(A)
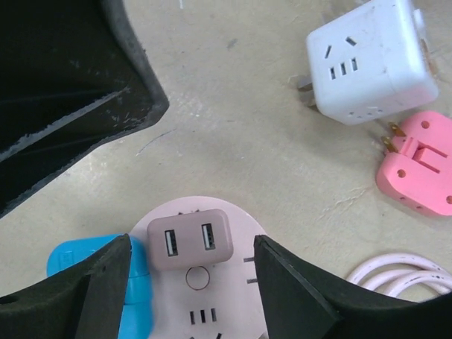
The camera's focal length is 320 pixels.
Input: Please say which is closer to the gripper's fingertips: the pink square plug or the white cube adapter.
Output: The white cube adapter
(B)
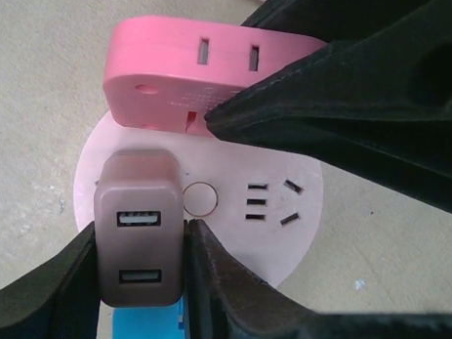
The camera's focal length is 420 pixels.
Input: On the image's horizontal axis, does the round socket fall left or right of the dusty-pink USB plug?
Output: Right
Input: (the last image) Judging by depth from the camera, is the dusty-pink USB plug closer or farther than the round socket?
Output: Closer
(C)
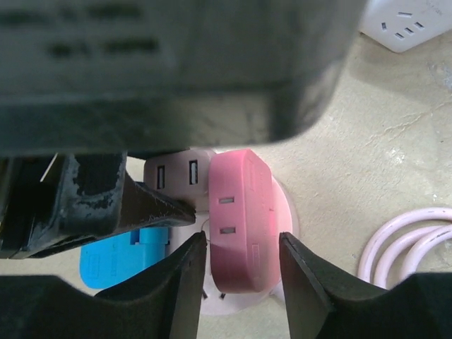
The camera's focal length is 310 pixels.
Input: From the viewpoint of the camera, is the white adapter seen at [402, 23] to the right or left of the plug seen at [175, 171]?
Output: Right
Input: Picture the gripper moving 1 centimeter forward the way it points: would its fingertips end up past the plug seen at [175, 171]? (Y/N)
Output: N
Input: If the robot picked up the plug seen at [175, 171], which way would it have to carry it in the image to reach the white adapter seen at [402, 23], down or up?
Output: Up
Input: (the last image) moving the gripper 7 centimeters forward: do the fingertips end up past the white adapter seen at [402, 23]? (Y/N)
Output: N
